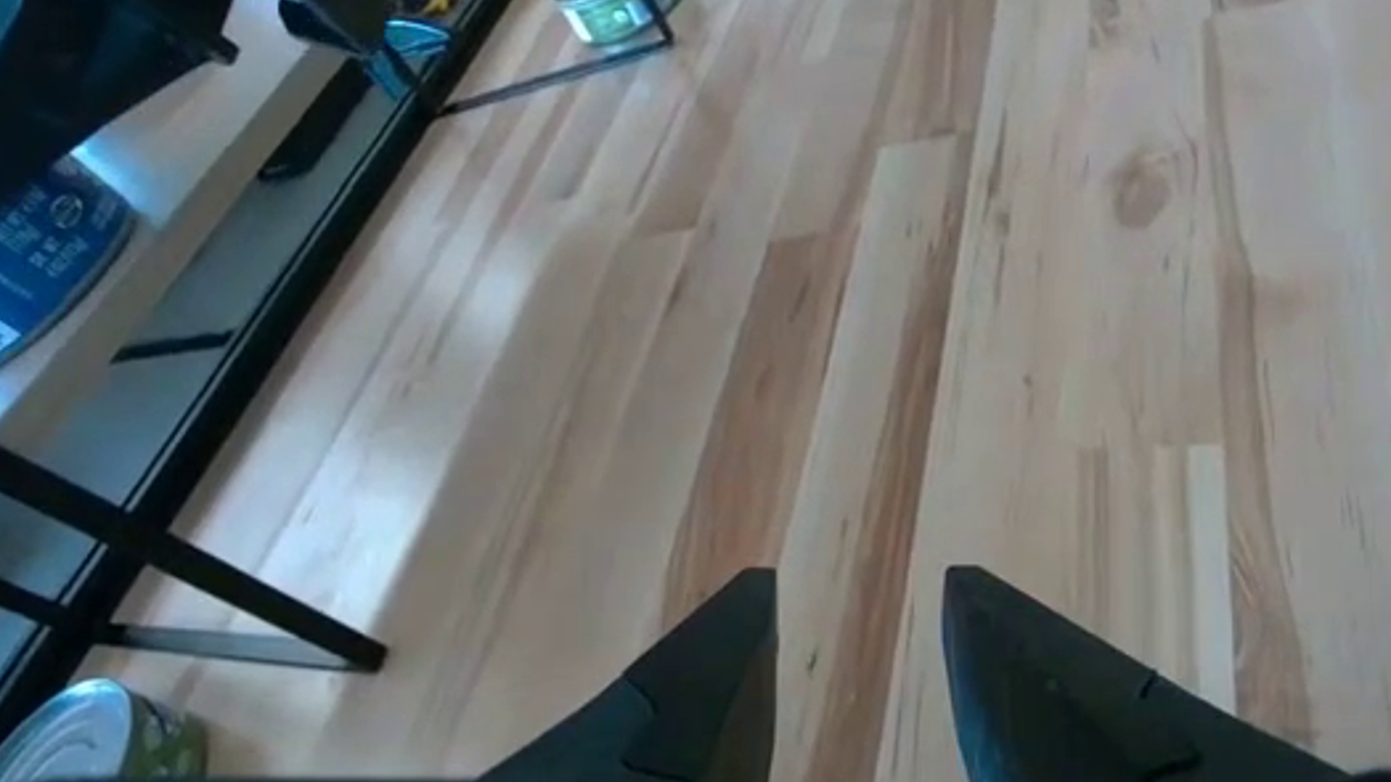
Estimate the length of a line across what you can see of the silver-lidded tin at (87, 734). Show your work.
Real size ~ 7.7 cm
Edges: (3, 743), (196, 723)
Size in the image = sqrt((196 - 3)**2 + (743 - 723)**2) = 194 px
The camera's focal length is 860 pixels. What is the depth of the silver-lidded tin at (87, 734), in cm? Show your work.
Depth = focal length * real size / size in the image = 860 * 7.7 / 194 = 34.1 cm
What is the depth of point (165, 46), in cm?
21.7
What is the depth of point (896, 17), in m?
0.440
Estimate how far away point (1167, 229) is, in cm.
29.3
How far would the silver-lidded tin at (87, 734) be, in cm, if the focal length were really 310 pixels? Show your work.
Depth = focal length * real size / size in the image = 310 * 7.7 / 194 = 12.3 cm
